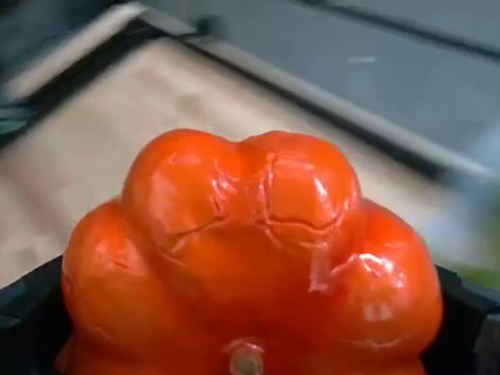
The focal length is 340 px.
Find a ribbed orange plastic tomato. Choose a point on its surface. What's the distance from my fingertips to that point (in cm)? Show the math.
Where the fingertips would meet: pixel (235, 249), depth: about 10.9 cm
Ribbed orange plastic tomato: pixel (245, 276), depth: about 6.4 cm
Forward = object depth - fingertip depth = 6.4 - 10.9 = -4.5 cm
Right of the fingertips: about -0.2 cm
Down from the fingertips: about -0.3 cm
Distance = sqrt(forward^2 + right^2 + down^2) = sqrt((-4.5)^2 + (-0.2)^2 + (-0.3)^2) = 4.5 cm
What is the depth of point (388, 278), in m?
0.063
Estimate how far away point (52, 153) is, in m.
0.551
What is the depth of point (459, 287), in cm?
7.0
